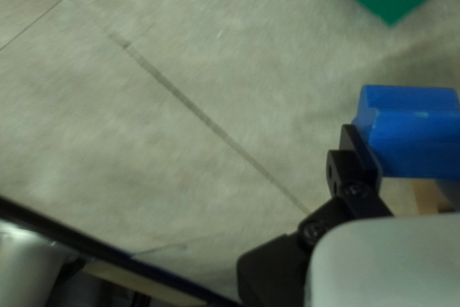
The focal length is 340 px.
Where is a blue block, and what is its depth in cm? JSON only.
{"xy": [413, 123], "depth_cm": 13.4}
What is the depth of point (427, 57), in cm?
20.9
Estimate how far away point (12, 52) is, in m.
0.229
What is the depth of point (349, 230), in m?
0.079
